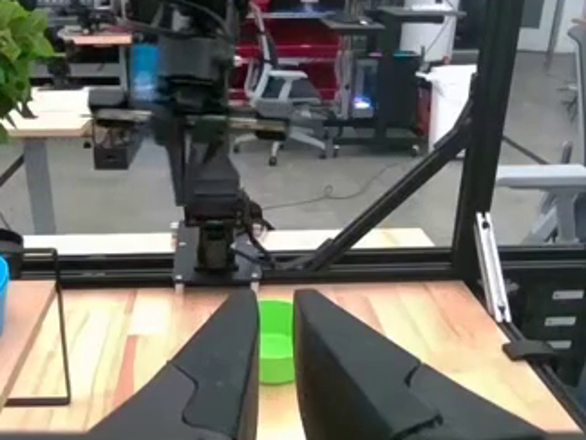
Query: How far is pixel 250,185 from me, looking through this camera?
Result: 378.2 cm
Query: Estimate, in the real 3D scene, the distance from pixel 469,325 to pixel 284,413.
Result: 30.0 cm
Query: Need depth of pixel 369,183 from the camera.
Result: 389.8 cm
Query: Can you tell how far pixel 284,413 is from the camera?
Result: 61.1 cm
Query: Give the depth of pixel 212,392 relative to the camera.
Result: 6.7 cm
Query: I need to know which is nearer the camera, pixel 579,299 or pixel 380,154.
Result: Pixel 579,299
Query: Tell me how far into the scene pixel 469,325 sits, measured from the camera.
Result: 78.7 cm
